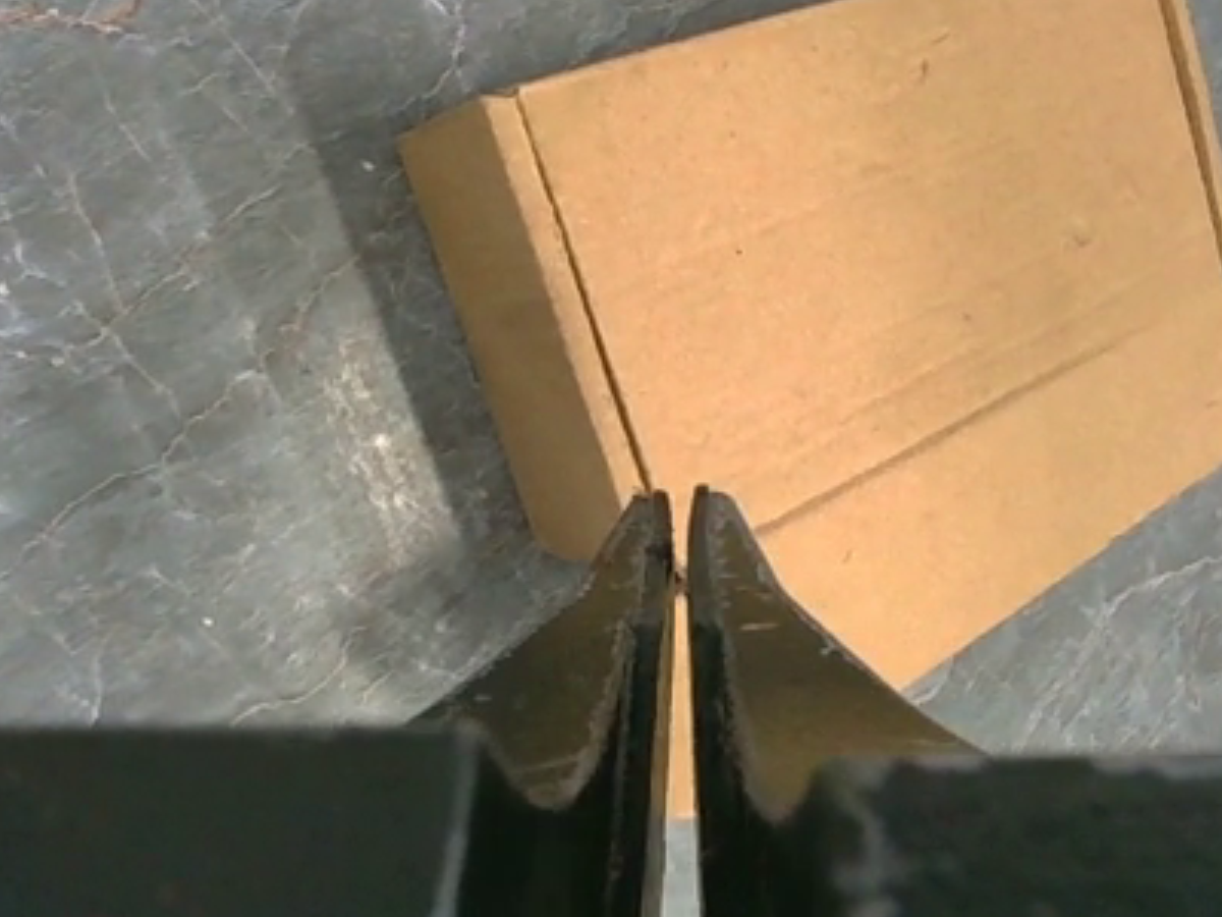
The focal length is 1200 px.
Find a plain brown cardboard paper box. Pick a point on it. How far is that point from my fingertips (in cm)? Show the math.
Where the fingertips would meet: at (675, 523), depth ≈ 14.9 cm
Plain brown cardboard paper box: at (875, 264), depth ≈ 23.9 cm
Ahead = object depth - fingertip depth = 23.9 - 14.9 = 9.0 cm
Right of the fingertips ≈ 3.8 cm
Down from the fingertips ≈ -4.0 cm
Total distance = √(ahead² + right² + down²) = √(9.0² + 3.8² + (-4.0)²) = 10.6 cm
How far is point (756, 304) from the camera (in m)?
0.224
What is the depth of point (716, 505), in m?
0.137
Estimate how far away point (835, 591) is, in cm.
23.6
